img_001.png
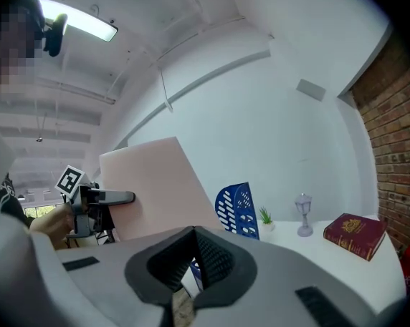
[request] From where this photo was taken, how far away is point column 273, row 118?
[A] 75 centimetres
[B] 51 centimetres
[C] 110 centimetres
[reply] [A]
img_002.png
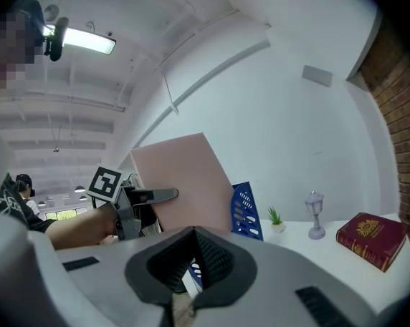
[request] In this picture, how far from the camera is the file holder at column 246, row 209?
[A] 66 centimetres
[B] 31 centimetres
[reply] [B]
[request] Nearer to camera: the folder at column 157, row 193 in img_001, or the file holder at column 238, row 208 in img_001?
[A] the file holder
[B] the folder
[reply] [B]
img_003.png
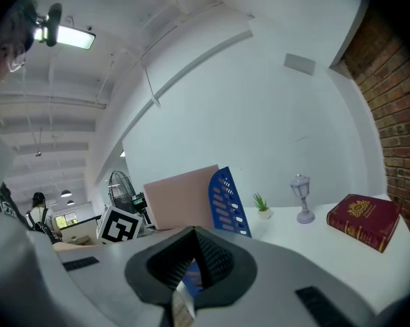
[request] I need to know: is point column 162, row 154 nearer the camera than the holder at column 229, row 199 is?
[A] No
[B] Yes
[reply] [A]
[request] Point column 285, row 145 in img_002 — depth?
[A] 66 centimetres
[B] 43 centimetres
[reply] [A]
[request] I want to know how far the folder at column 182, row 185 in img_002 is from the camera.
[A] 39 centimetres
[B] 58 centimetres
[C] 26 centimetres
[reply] [C]
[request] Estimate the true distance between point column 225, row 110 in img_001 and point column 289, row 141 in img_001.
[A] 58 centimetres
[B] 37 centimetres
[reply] [A]
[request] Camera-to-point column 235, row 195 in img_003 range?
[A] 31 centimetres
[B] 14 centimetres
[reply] [A]
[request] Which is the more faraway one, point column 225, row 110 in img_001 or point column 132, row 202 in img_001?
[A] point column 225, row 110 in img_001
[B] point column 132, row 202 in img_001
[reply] [A]
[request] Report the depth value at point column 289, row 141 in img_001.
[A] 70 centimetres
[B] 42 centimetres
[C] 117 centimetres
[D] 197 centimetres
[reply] [A]
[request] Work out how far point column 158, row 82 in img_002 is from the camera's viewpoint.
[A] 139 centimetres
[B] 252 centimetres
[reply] [A]
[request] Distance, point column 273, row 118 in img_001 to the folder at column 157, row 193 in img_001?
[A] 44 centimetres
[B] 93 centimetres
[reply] [B]
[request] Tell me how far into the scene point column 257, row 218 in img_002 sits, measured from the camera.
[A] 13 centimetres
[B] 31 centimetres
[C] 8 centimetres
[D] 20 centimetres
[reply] [B]
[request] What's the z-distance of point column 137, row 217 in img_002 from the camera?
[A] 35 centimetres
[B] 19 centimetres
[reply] [B]
